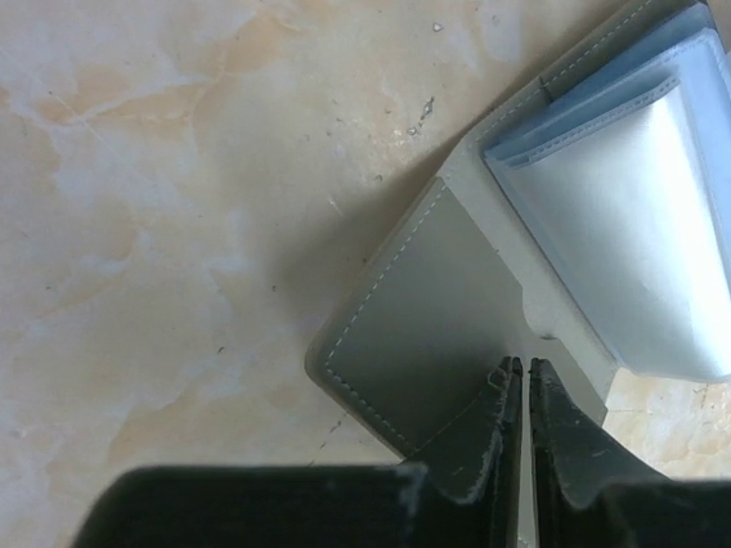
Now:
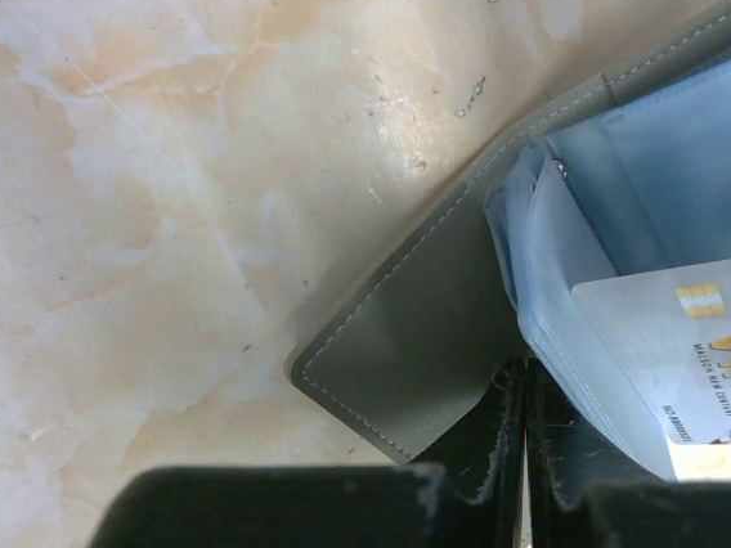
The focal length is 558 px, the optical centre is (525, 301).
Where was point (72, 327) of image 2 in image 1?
[58, 332]
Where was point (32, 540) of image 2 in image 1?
[22, 533]
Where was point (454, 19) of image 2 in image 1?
[402, 47]
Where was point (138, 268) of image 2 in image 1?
[118, 277]
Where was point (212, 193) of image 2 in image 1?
[185, 208]
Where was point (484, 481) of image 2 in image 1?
on the gripper
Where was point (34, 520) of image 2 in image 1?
[23, 513]
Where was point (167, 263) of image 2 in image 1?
[145, 272]
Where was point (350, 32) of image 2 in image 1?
[307, 62]
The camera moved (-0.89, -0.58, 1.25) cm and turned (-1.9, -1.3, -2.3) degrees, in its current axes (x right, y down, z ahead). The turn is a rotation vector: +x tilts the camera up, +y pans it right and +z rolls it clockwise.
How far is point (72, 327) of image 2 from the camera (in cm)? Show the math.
Same point in image 1: (58, 332)
Lens distortion: small
Corrected for the turn = (58, 332) rotated by (1.9, 1.3, 2.3) degrees = (79, 295)
Disparity in y = 295 - 327 = -32 px
Pixels from centre = 295 - 301 = -6 px
Depth = (focal length * move down - pixels from centre * move ahead) / disparity = (558 * (-0.58) - (-6) * 1.25) / (-32) = (-323.64 - (-7.5)) / (-32) = -316.14 / (-32) = 9.9 cm
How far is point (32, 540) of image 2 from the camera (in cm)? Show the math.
Same point in image 1: (22, 533)
Lens distortion: small
Corrected for the turn = (22, 533) rotated by (1.9, 1.3, 2.3) degrees = (42, 488)
Disparity in y = 488 - 540 = -52 px
Pixels from centre = 488 - 301 = 187 px
Depth = (focal length * move down - pixels from centre * move ahead) / disparity = (558 * (-0.58) - 187 * 1.25) / (-52) = (-323.64 - 233.75) / (-52) = -557.39 / (-52) = 10.7 cm
